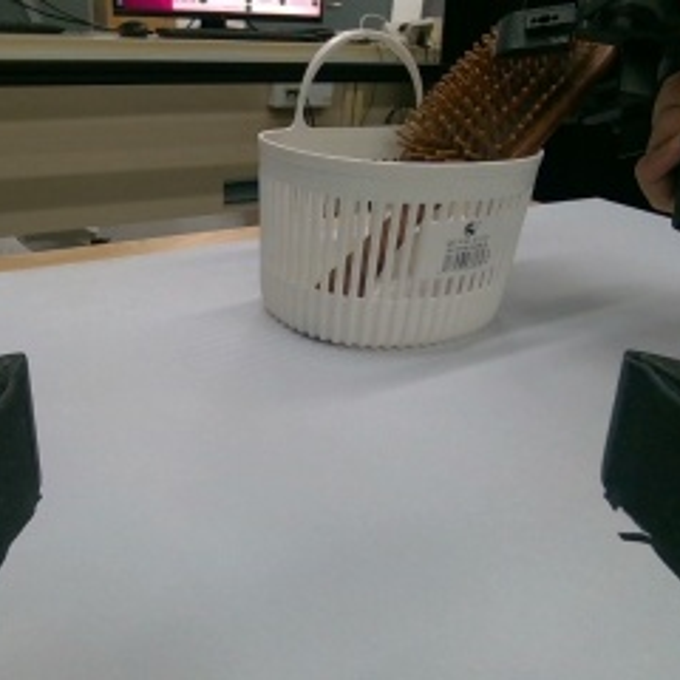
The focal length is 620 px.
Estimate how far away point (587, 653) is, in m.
0.175
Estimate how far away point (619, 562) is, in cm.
20.7
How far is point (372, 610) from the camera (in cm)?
18.7
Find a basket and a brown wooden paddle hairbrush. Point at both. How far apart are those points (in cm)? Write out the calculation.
Basket: pixel (386, 233), depth ≈ 30.3 cm
Brown wooden paddle hairbrush: pixel (491, 111), depth ≈ 35.3 cm
Difference in the image plane ≈ 10.7 cm
Depth difference = 35.3 - 30.3 = 5.0 cm
Straight-line distance = √(difference in the image plane² + depth difference²) = √(10.7² + 5.0²) = 11.8 cm
